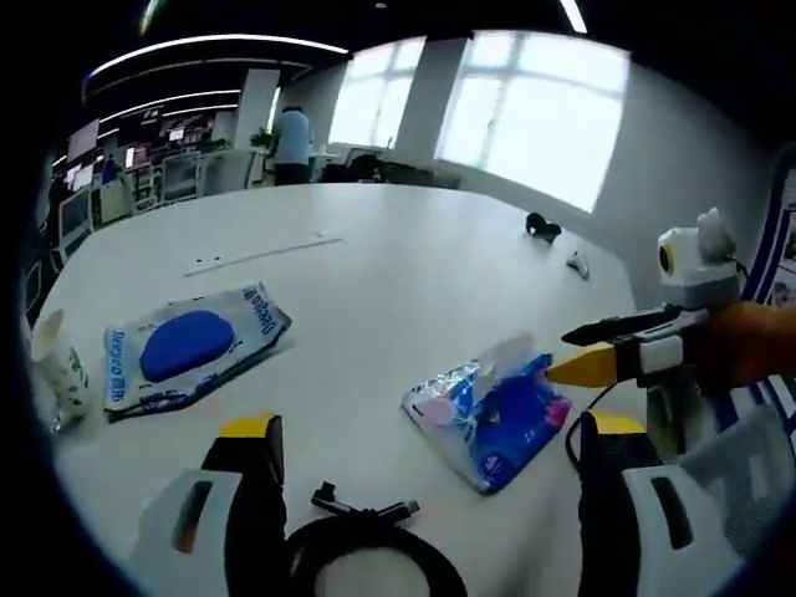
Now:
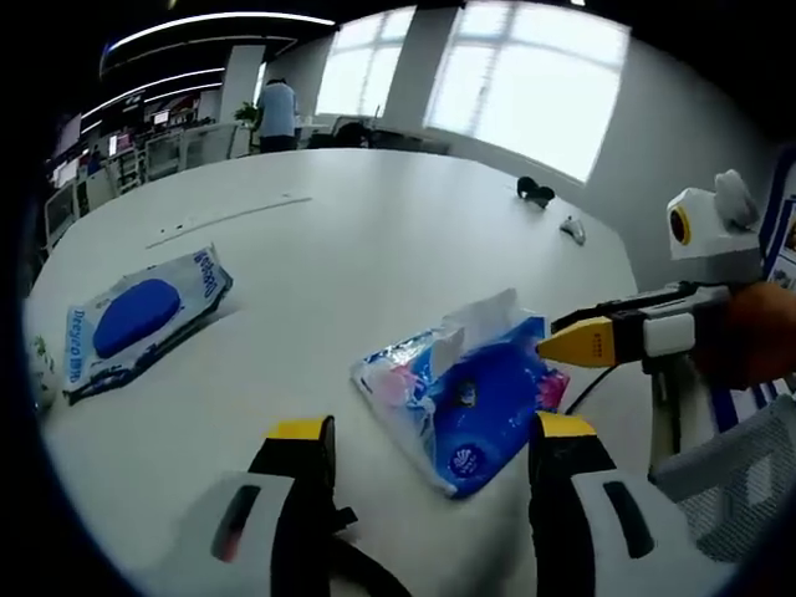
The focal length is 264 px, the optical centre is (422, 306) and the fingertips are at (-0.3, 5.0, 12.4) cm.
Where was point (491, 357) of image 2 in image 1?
[512, 387]
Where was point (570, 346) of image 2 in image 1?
[580, 369]
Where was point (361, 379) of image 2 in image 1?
[412, 406]
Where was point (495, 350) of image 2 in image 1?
[515, 381]
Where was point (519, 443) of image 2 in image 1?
[533, 451]
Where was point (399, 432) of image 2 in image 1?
[445, 444]
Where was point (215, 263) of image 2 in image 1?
[269, 302]
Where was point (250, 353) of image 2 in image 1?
[312, 386]
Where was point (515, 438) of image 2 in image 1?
[529, 447]
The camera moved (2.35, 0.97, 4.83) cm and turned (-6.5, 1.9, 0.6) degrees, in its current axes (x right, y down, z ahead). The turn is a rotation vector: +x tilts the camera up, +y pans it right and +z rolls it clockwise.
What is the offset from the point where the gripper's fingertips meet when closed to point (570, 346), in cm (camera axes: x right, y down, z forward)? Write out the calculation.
Same point in image 1: (580, 369)
Lens distortion: too large to triangulate
Depth ≈ 13.8 cm
Right of the camera ≈ 8.8 cm
Down from the camera ≈ 2.4 cm
Offset = (right, down, depth) - fingertips = (8.8, 2.4, 13.8) - (-0.3, 5.0, 12.4) = (9.1, -2.6, 1.4) cm
Is that point where the fingertips would close? no
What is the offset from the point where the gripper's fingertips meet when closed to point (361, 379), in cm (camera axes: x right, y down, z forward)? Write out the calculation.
Same point in image 1: (412, 406)
Lens distortion: small
Corrected for the turn = (412, 406) rotated by (6.5, -1.9, -0.6) degrees = (405, 373)
Disparity in x = 405 - 361 = 44 px
Pixels from centre = 405 - 422 = -17 px
Depth = (focal length × move right - pixels from centre × move ahead) / disparity = (264 × 2.35 - (-17) × 4.83) / 44 = (620.4 - (-82.11)) / 44 = 702.51 / 44 = 16.0 cm
Right of the camera ≈ -3.9 cm
Down from the camera ≈ 4.7 cm
Offset = (right, down, depth) - fingertips = (-3.9, 4.7, 16.0) - (-0.3, 5.0, 12.4) = (-3.6, -0.3, 3.6) cm
Is that point where the fingertips would close? no
